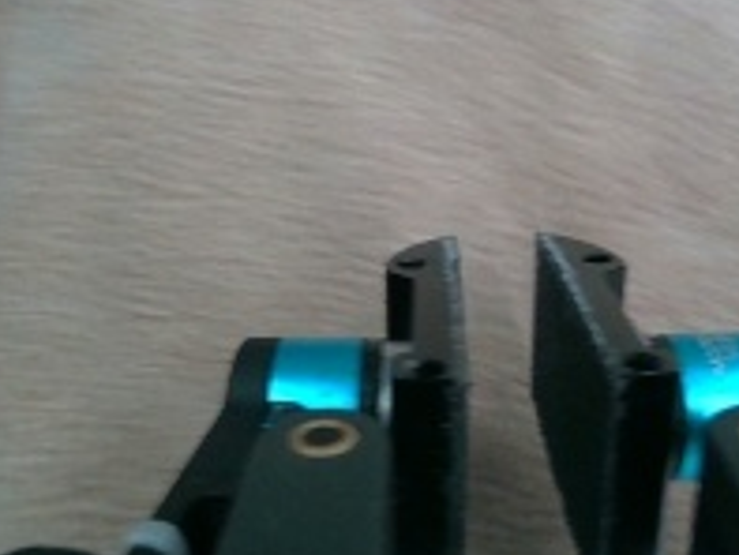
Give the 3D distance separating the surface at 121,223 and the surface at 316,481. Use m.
About 0.11 m.
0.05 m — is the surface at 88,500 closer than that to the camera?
No.
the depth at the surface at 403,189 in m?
About 0.16 m.
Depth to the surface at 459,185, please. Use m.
About 0.16 m.
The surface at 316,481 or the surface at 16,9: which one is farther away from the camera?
The surface at 16,9.
